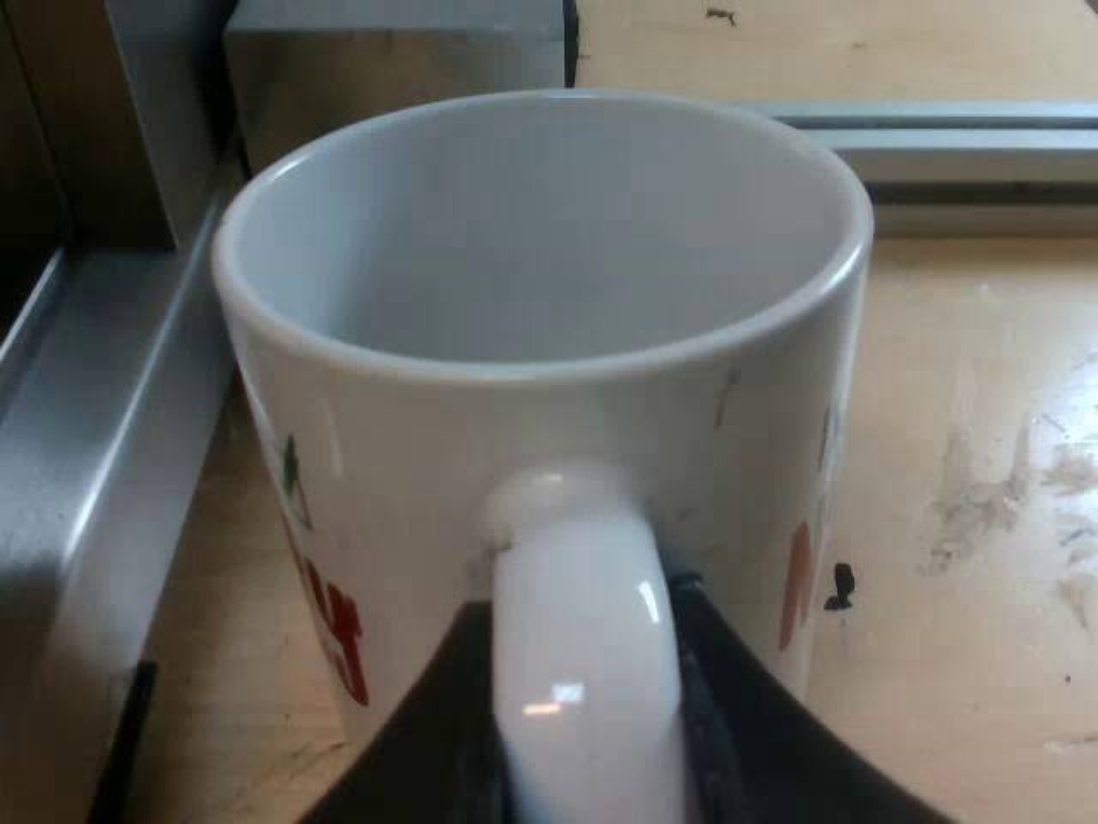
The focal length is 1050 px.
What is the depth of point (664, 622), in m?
0.09
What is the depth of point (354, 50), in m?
0.23
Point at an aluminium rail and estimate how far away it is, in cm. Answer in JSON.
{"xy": [961, 146], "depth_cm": 29.3}
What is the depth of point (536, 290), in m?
0.17
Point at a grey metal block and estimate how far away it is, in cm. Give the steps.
Position in the image: (395, 52)
Endpoints: (234, 86), (565, 86)
Size in the image = 565 - 234 = 331 px
Real size ≈ 7.5 cm
Distance from the camera = focal length * real size / size in the image = 1050 * 7.5 / 331 = 23.8 cm
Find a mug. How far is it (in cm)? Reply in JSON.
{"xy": [549, 292], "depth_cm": 17.4}
